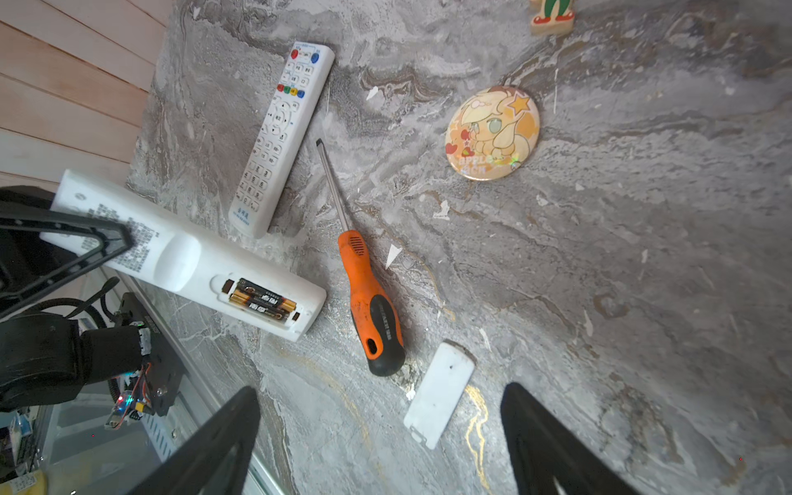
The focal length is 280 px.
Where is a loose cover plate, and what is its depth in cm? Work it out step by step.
Location: (439, 394)
Endpoints: (415, 440), (462, 346)
Apparent span = sqrt((462 - 415)^2 + (440 - 346)^2) = 105 px
Real span ≈ 7.2 cm
Depth = focal length * real span / apparent span = 280 * 7.2 / 105 = 19.2 cm
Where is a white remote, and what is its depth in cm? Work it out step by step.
Location: (180, 257)
Endpoints: (167, 291), (199, 226)
Apparent span = sqrt((199 - 167)^2 + (291 - 226)^2) = 72 px
Real span ≈ 4.8 cm
Depth = focal length * real span / apparent span = 280 * 4.8 / 72 = 18.7 cm
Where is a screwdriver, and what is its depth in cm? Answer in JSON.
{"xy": [372, 308], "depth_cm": 18.6}
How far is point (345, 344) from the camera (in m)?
0.228
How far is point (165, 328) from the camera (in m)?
0.380
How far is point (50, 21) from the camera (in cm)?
42.3
